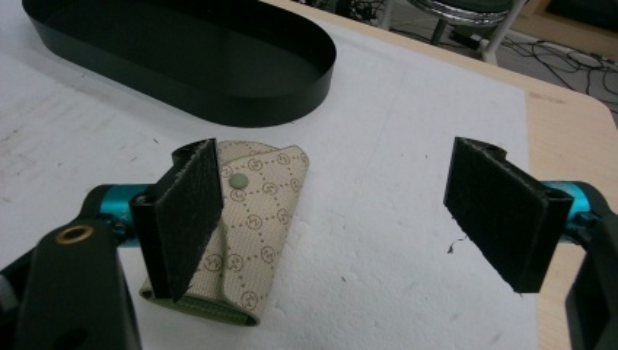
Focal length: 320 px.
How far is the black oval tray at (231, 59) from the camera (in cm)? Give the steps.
Real size ~ 22.4 cm
Opposite edges: (76, 63), (333, 63)
Apparent size = 333 - 76 = 257 px
Distance from the camera = focal length * real size / apparent size = 320 * 22.4 / 257 = 27.9 cm
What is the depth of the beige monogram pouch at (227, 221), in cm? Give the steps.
Real size ~ 10.2 cm
Opposite edges: (197, 313), (254, 143)
Apparent size = sqrt((254 - 197)**2 + (313 - 143)**2) = 179 px
Distance from the camera = focal length * real size / apparent size = 320 * 10.2 / 179 = 18.2 cm
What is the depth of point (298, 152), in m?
0.20
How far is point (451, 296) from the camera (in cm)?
18.1
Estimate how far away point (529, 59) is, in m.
1.83
